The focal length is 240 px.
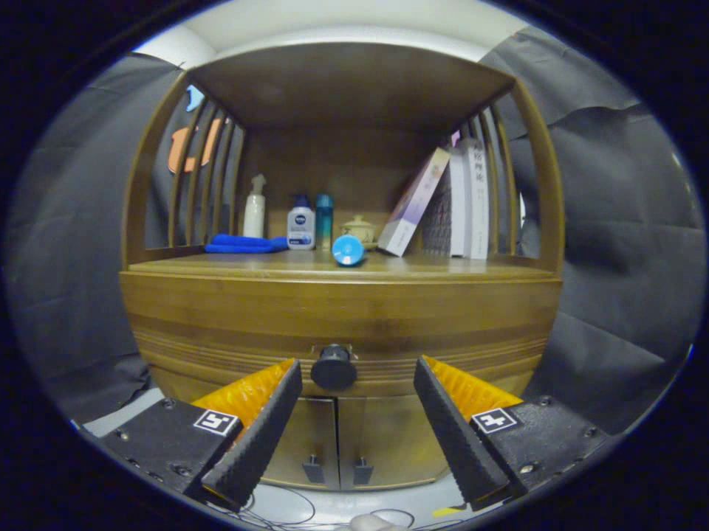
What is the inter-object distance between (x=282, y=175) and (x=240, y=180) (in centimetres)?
12.3

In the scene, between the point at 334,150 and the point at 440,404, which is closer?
the point at 440,404

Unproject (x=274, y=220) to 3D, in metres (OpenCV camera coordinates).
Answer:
(-0.226, -0.144, 0.634)

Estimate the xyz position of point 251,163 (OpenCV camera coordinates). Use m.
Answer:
(-0.304, -0.345, 0.590)

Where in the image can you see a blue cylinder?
(348, 251)

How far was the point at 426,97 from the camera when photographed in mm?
343

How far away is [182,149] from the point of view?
0.946 feet

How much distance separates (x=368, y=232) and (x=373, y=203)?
4.64 inches

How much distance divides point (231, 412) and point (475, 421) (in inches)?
4.02

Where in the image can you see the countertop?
[455, 267]

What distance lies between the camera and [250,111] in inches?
15.39

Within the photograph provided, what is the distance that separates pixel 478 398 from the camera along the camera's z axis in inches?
3.31

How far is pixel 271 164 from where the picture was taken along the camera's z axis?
23.91 inches

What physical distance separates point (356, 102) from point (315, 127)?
0.172m

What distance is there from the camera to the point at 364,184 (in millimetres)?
633

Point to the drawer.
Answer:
(337, 324)

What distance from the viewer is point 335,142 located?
2.000 ft

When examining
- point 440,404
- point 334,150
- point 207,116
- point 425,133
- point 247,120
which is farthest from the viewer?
point 334,150

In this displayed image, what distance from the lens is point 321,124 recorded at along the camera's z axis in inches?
19.87
